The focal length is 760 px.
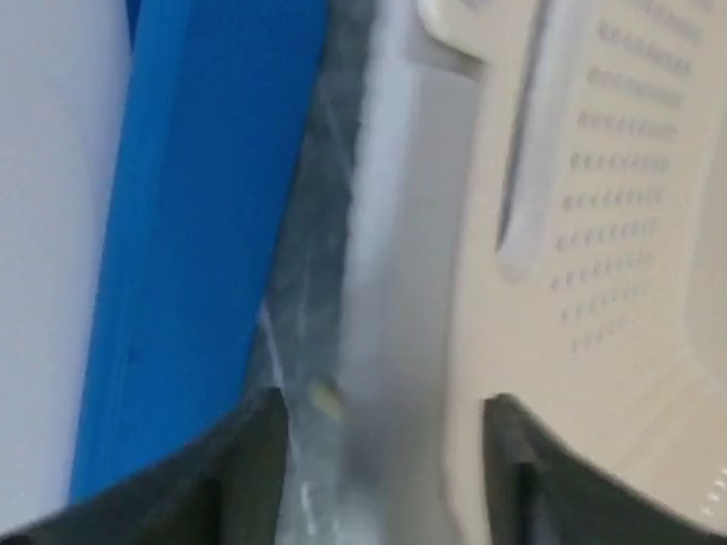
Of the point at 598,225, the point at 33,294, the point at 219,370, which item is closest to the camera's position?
the point at 598,225

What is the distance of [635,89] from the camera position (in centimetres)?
20.7

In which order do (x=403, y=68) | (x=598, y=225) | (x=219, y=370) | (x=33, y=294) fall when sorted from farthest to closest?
(x=219, y=370) → (x=33, y=294) → (x=598, y=225) → (x=403, y=68)

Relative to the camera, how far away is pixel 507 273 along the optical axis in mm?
171

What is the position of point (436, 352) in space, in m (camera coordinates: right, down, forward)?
(0.013, 0.015, 0.138)

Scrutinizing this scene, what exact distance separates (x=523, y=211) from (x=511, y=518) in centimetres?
7.9

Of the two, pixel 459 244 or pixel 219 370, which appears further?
pixel 219 370

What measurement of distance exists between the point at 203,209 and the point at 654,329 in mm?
185

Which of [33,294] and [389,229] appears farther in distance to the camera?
[33,294]

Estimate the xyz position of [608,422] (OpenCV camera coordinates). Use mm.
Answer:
(74, 45, 222)

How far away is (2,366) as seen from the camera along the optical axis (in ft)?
0.902

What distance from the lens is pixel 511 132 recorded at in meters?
0.155

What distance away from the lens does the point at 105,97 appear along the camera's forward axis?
10.90 inches

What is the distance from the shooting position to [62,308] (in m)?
0.290

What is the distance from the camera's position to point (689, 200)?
0.869ft

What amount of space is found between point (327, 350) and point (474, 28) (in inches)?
11.20

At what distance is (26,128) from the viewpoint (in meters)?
0.253

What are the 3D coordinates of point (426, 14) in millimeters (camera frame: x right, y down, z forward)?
(10, -41, 124)

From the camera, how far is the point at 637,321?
0.248 metres

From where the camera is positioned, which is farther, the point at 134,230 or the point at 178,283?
the point at 178,283

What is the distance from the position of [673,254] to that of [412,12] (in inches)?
7.00

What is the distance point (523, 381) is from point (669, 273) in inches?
4.39
